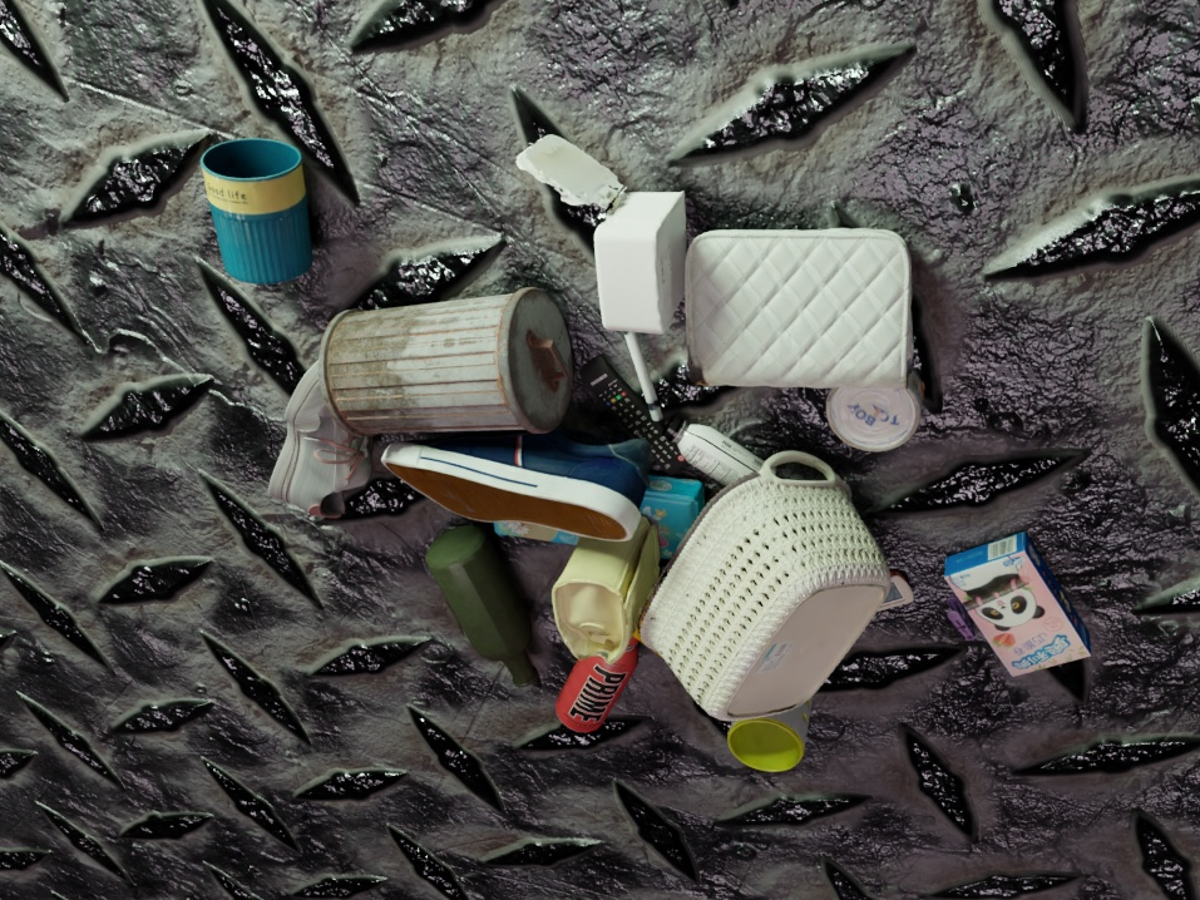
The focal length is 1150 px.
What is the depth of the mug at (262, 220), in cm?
103.9
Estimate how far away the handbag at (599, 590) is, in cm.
113.9
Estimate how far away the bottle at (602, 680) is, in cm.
131.2
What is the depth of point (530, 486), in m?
1.046
